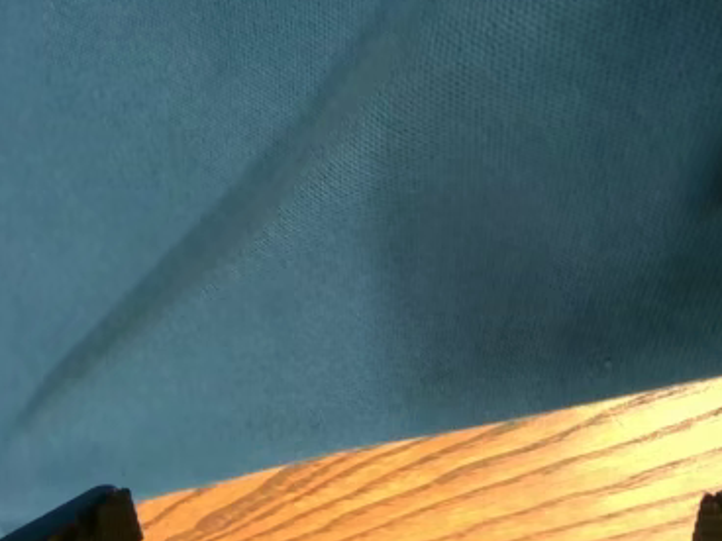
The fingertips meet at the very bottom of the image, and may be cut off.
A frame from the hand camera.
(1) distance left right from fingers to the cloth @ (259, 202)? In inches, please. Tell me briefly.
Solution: Best guess: 1.6 inches left.
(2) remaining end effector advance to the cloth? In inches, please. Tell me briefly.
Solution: Something like 3.3 inches.
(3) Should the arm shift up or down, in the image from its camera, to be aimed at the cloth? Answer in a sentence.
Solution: Go up to aim at the cloth.
